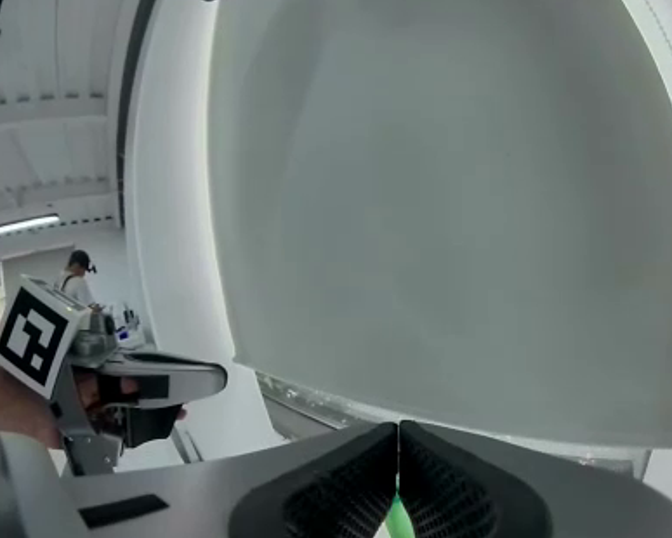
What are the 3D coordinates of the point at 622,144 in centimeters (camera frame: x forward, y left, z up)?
(10.1, -18.0, 8.9)

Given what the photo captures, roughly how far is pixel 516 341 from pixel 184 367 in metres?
0.270

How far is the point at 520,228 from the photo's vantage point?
16.4cm

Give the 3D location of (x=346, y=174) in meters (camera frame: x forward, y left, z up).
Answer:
(0.292, -0.009, 0.107)

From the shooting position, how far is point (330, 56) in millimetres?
295

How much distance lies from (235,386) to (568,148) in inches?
31.21

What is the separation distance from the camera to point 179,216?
64.3 cm

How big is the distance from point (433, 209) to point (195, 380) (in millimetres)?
247

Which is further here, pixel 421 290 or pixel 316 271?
pixel 316 271

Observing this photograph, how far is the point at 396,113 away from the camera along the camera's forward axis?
0.767ft

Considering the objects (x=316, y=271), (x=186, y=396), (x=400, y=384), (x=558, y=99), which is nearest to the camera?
(x=558, y=99)

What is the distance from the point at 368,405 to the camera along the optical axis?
0.317 meters

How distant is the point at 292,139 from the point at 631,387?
0.465m

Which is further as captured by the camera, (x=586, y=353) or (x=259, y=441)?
(x=259, y=441)

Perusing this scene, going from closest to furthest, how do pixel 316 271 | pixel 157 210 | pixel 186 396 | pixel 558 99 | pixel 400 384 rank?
pixel 558 99, pixel 186 396, pixel 400 384, pixel 316 271, pixel 157 210

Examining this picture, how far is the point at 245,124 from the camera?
479mm

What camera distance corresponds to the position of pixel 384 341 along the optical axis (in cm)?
28.0

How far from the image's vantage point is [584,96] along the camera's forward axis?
4.49 inches

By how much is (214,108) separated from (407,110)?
1.984 ft

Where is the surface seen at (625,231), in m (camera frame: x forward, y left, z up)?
(0.107, -0.185, 0.030)

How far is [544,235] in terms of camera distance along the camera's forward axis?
0.150 m

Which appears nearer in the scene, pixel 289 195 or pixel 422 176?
pixel 422 176

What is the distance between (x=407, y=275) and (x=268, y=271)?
11.06 inches
